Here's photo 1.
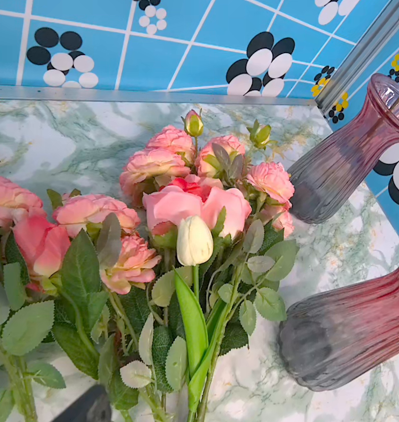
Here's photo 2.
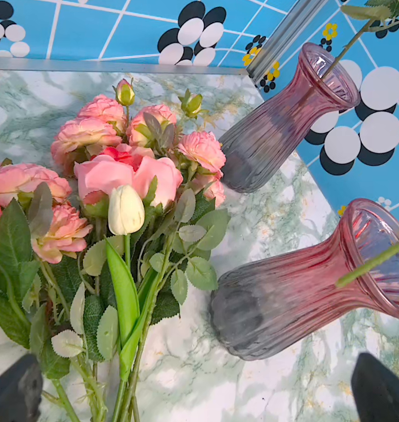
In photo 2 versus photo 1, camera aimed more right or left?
right

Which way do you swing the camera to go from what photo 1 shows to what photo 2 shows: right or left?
right

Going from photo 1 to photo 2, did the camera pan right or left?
right

